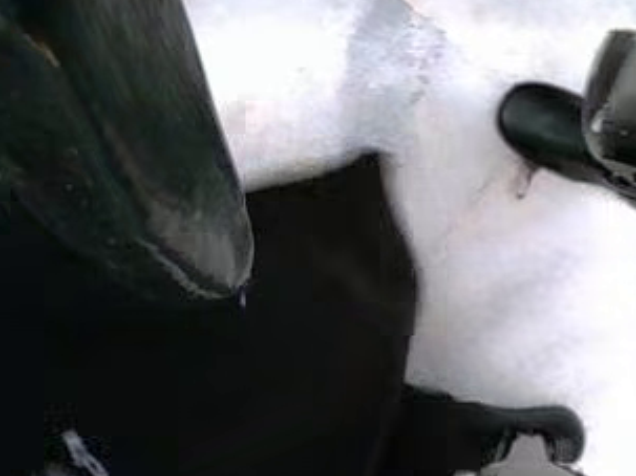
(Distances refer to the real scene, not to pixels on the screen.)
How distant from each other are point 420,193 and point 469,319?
110 mm

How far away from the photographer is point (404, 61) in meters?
0.677

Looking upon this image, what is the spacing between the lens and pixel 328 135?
67.5 centimetres

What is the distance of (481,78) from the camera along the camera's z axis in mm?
677

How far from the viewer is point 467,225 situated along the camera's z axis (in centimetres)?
70.4

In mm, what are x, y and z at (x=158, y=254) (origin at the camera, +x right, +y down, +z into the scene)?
(-16, 2, 89)

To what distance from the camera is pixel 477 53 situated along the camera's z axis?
0.677m

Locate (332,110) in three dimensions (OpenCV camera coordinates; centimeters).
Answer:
(1.4, -9.8, 67.5)

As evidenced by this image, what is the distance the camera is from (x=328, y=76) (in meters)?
0.677

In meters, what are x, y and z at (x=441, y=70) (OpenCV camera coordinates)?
(0.099, -0.132, 0.679)

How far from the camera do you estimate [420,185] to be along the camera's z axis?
26.87 inches

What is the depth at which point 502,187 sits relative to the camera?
2.318 ft

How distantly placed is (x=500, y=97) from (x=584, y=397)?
0.250m

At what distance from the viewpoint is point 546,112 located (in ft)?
2.021

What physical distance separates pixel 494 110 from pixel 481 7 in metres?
0.079
